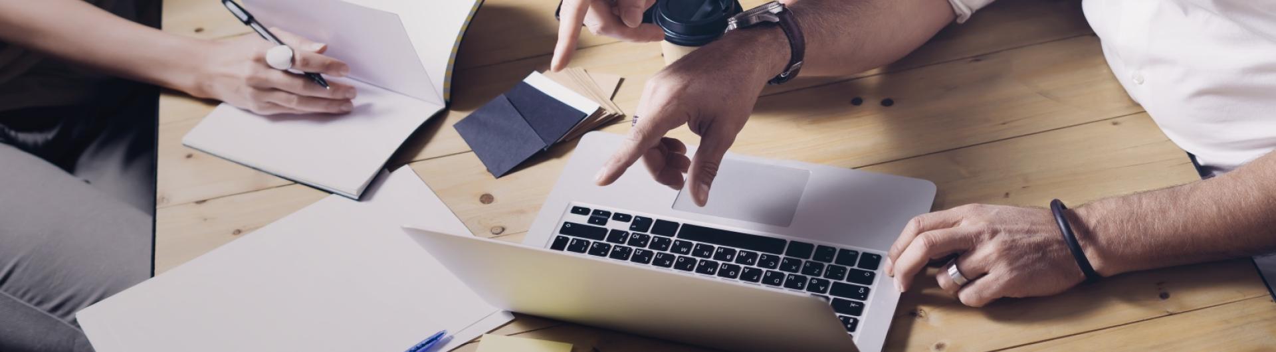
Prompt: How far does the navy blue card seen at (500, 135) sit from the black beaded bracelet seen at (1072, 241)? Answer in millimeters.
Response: 521 mm

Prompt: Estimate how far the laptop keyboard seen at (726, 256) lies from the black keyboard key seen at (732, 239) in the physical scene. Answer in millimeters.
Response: 20 mm

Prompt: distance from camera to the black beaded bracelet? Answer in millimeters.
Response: 878 mm

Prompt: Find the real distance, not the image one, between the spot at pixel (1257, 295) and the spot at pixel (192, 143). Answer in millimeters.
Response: 958 mm

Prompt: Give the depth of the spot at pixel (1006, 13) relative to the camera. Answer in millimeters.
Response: 1135 mm

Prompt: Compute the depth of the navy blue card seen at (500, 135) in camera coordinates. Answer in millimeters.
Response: 1089 mm

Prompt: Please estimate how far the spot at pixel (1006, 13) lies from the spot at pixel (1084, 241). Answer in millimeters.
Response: 328 mm

